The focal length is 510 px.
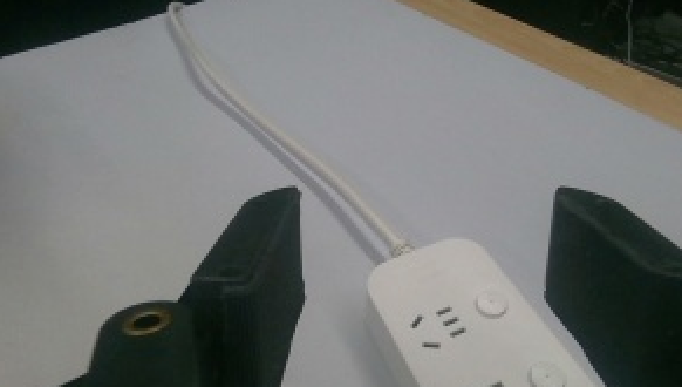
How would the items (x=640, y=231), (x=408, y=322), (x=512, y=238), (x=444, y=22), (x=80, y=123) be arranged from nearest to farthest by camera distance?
(x=640, y=231) < (x=408, y=322) < (x=512, y=238) < (x=80, y=123) < (x=444, y=22)

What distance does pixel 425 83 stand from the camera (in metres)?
0.446

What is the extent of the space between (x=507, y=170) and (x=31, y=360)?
1.011ft

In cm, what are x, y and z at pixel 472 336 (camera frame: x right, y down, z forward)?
(6.0, 6.5, 22.8)

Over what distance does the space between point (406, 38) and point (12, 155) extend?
1.167 feet

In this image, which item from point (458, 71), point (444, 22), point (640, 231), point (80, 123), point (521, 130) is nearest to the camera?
point (640, 231)

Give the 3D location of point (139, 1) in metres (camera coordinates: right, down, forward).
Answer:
(-0.249, -0.238, 0.643)

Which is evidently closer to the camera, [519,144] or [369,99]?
[519,144]

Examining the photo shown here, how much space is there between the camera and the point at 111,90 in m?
0.458

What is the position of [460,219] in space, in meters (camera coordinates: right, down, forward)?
(0.077, 0.017, 0.325)

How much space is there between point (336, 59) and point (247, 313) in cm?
43.8

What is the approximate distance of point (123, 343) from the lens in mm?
62

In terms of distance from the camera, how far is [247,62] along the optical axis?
485mm

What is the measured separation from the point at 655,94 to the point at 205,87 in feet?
1.311

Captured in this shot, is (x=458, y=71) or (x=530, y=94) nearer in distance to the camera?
(x=530, y=94)

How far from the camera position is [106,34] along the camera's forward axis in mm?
538

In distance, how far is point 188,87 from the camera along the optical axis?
1.493ft

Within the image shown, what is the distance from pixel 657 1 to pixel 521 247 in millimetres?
2002

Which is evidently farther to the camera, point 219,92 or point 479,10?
point 479,10

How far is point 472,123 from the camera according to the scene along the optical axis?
0.401m

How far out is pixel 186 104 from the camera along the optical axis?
0.436 meters

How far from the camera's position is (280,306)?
0.080 meters

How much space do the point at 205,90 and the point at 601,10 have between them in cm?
187.1
